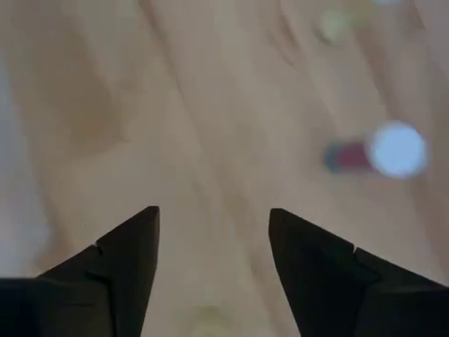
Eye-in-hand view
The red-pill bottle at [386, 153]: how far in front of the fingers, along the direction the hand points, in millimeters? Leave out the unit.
47

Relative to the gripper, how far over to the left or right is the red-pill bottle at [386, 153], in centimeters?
8.6 right

